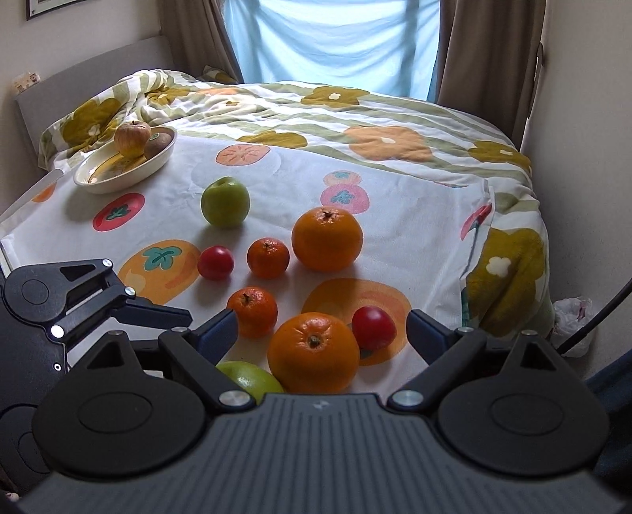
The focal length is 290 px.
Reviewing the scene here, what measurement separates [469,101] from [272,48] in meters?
1.18

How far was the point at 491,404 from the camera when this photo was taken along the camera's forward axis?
49 millimetres

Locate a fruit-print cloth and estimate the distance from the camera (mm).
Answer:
[395,245], 289 mm

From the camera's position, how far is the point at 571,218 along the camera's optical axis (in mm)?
657

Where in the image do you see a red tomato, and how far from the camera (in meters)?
(373, 328), 0.199 meters

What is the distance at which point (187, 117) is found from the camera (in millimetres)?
1109

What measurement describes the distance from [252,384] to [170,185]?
33.7cm

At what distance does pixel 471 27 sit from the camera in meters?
0.93

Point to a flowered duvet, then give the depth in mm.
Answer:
[395,119], 1002 mm

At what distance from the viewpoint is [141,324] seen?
15.8 cm

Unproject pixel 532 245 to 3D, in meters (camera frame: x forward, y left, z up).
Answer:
(0.497, -0.445, -0.004)

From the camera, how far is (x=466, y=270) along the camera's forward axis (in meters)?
0.19

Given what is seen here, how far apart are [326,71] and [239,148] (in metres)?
1.35

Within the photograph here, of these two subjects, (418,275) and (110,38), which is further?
(110,38)

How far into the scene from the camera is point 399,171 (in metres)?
0.75

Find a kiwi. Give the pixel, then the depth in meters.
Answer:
[160, 144], 0.398 meters

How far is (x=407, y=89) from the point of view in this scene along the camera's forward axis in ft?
4.69

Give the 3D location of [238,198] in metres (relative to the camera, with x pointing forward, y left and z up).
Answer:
(0.284, 0.080, 0.045)

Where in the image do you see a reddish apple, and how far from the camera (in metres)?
(132, 138), 0.400 metres

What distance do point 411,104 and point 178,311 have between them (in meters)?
1.21

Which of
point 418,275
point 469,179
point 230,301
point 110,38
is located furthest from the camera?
point 110,38

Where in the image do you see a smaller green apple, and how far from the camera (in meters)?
(225, 202), 0.279 meters

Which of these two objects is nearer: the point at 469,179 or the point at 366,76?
the point at 469,179
